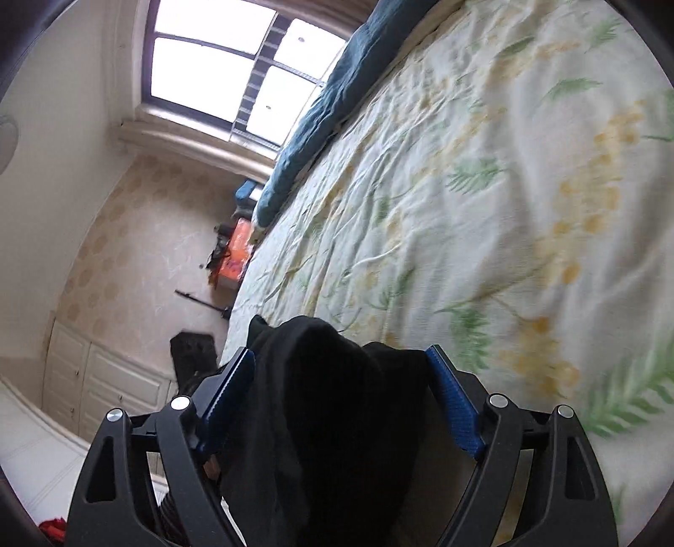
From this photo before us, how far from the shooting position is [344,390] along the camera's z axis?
0.11m

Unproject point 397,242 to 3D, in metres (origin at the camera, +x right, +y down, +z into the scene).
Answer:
(0.043, -0.031, 0.192)

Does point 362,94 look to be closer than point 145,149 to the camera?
Yes

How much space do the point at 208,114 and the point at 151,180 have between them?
960 millimetres

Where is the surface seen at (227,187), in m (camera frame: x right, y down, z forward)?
(-1.173, -0.986, 2.376)

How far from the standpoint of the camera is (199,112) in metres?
1.63

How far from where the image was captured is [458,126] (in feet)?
0.56

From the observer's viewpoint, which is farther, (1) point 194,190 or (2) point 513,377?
(1) point 194,190

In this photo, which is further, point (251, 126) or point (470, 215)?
point (251, 126)

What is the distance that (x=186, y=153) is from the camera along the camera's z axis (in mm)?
1807

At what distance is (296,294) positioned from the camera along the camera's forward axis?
391 mm

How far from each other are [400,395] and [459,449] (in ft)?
0.12

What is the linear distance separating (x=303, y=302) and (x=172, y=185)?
2.62 m

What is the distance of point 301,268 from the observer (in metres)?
0.42

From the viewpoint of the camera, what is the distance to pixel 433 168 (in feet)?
0.60

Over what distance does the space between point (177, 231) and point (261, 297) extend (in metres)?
2.01

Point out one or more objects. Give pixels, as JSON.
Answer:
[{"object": "window", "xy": [236, 67]}]

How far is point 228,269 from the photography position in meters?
1.91
